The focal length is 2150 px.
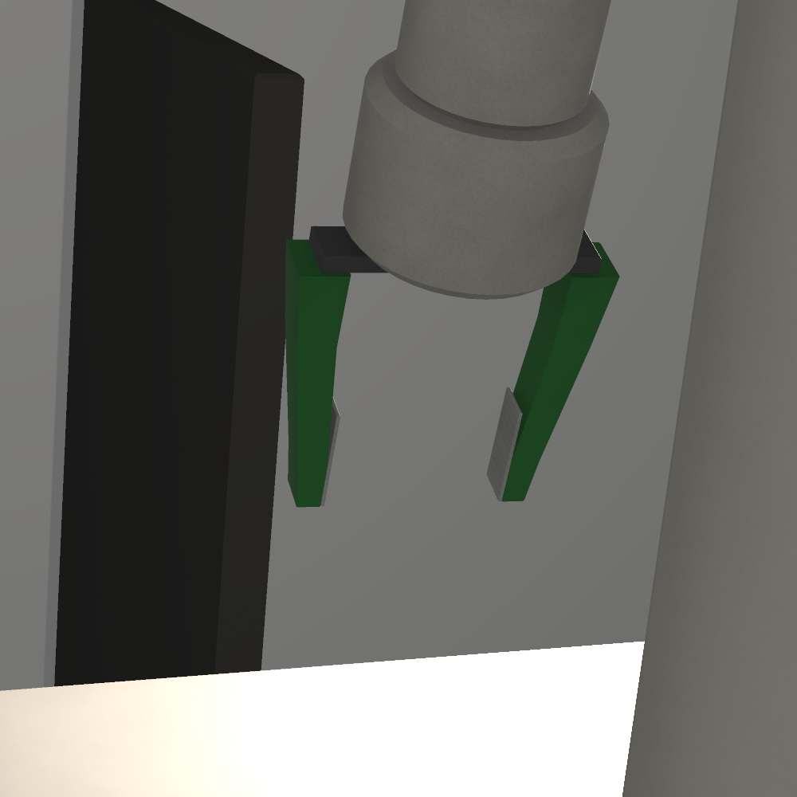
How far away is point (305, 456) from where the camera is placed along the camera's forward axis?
678mm

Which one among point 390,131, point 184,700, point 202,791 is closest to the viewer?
point 390,131

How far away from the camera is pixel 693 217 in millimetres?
3210

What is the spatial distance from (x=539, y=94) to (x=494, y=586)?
8.896 ft

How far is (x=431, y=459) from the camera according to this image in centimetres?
317.3

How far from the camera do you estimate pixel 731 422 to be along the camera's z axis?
28.0 cm

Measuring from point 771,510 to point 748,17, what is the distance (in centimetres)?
6.3

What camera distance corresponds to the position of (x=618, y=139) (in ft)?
10.255

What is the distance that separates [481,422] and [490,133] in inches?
101.98

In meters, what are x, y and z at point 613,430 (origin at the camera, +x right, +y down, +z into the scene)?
(0.326, 0.049, 3.271)

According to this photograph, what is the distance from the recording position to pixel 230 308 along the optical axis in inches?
84.92

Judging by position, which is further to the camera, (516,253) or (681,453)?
(516,253)

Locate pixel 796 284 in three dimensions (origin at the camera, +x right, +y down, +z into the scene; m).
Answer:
(0.050, -0.014, 0.269)

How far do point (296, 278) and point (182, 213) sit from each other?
5.559 ft

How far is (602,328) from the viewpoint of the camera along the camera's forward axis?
10.533 feet

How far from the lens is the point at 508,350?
316.4 cm

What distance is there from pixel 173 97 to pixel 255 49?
1.898ft

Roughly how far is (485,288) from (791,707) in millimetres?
346

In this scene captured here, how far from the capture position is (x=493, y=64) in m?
0.587

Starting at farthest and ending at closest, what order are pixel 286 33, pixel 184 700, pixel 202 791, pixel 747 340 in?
pixel 286 33, pixel 184 700, pixel 202 791, pixel 747 340

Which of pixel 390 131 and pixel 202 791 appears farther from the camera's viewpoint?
pixel 202 791

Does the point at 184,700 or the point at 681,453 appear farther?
the point at 184,700

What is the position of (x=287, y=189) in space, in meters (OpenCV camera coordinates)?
(-0.109, -0.205, 2.112)
